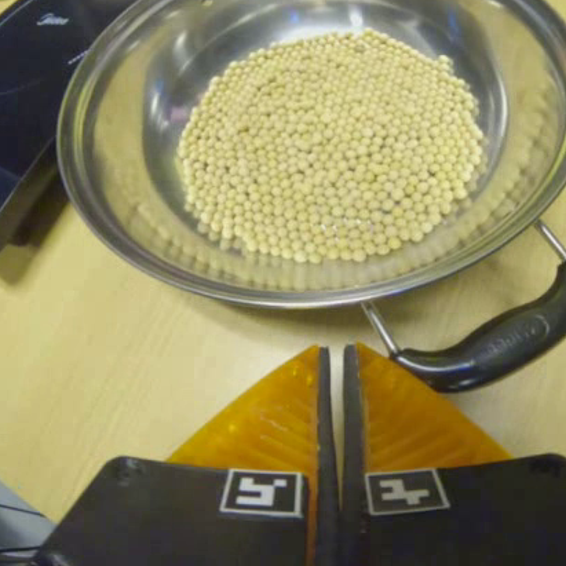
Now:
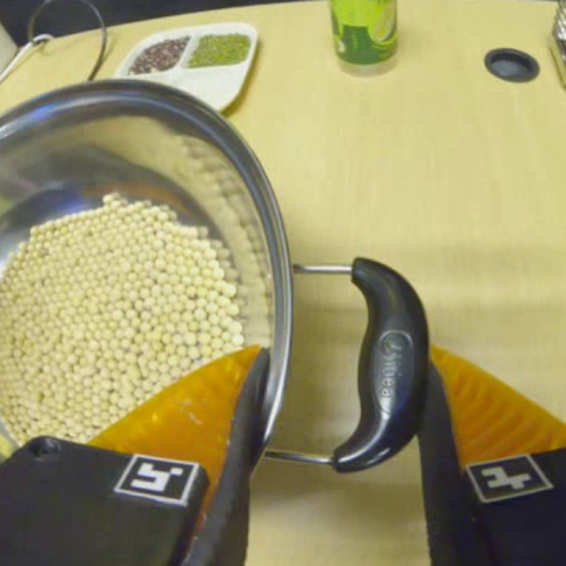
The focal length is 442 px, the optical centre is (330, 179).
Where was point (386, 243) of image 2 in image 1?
hidden
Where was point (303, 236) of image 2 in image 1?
hidden
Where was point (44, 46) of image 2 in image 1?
out of view
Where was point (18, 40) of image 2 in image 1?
out of view
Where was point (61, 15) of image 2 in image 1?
out of view
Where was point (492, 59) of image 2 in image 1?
out of view
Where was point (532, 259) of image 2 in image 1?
out of view
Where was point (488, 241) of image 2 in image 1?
out of view
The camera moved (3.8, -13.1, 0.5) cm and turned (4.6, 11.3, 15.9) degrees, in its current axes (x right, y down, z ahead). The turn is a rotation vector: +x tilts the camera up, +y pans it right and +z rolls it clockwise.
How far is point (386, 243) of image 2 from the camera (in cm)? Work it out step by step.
Same point in image 1: hidden, so can't triangulate
Estimated depth ≈ 30.9 cm
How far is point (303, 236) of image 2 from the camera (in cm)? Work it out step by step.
Same point in image 1: hidden, so can't triangulate
Estimated depth ≈ 32.0 cm
